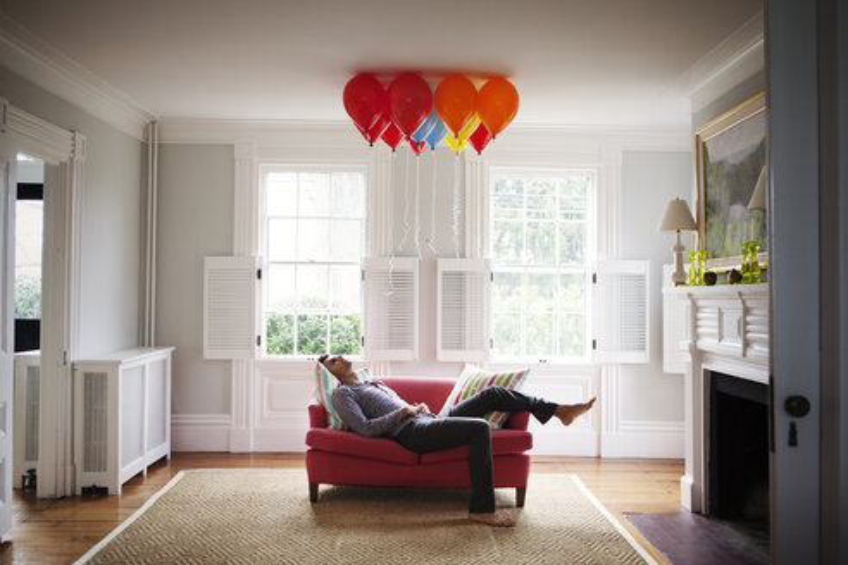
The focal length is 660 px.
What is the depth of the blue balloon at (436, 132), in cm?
410.2
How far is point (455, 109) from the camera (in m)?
3.725
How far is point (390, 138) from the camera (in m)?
4.164
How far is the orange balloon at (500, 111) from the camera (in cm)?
380.1
